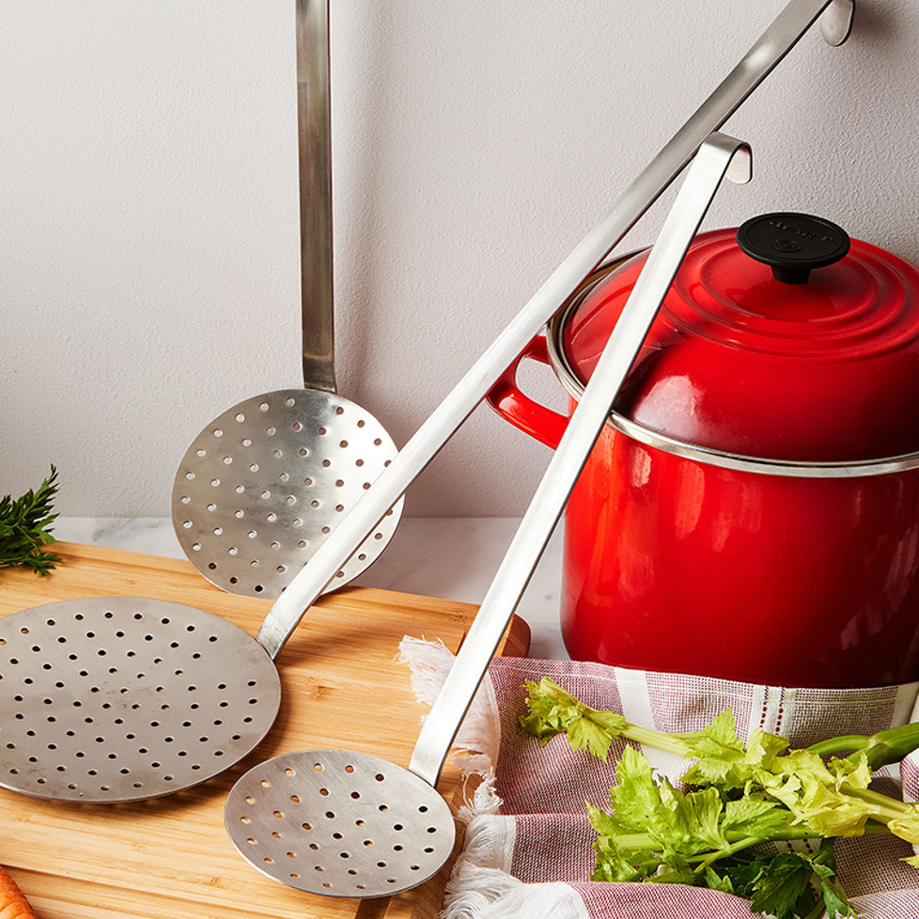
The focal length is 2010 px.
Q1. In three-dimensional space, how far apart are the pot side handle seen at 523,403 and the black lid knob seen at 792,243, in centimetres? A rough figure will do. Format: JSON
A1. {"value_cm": 16}

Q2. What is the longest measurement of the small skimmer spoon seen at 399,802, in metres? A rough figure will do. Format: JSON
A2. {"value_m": 0.41}

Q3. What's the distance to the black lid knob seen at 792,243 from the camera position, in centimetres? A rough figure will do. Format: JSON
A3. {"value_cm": 97}

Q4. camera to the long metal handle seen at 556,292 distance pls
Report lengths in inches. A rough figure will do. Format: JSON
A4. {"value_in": 40}

